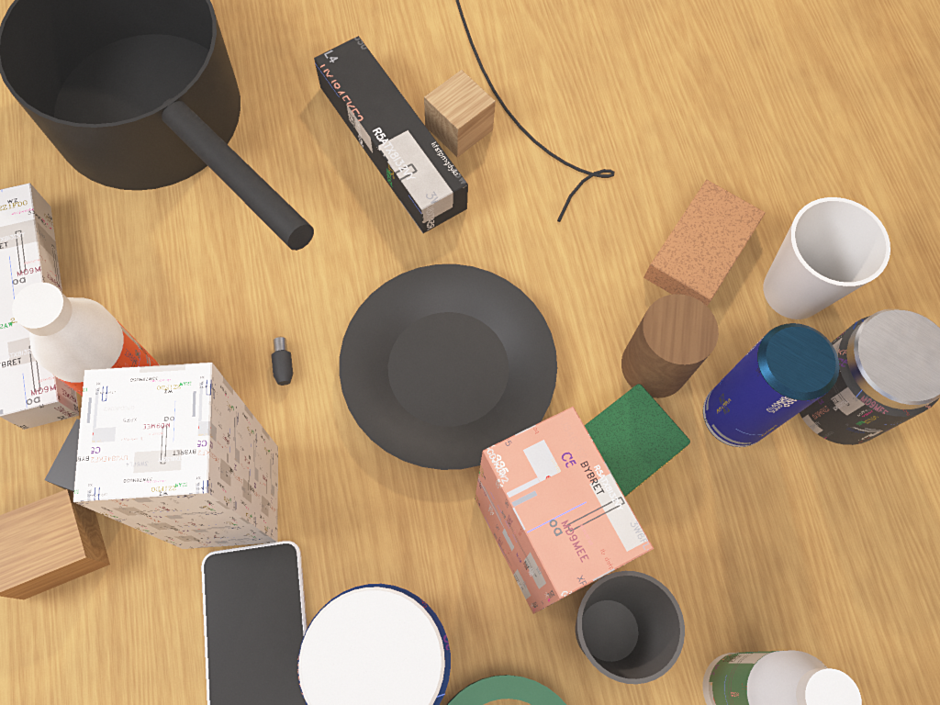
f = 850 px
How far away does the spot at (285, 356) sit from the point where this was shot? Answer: 66.5 centimeters
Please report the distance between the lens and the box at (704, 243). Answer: 69.5 centimeters
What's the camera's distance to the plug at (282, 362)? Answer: 66.2 centimeters
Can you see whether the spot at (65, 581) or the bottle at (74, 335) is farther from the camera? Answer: The spot at (65, 581)
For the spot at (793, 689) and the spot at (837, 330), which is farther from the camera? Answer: The spot at (837, 330)
